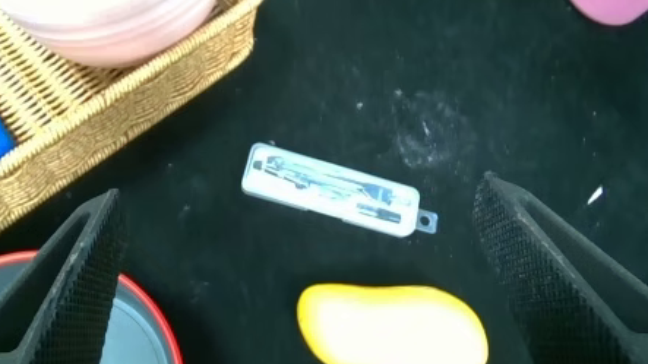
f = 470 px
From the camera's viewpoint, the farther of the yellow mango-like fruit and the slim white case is the slim white case.
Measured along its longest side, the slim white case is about 14.5 cm.
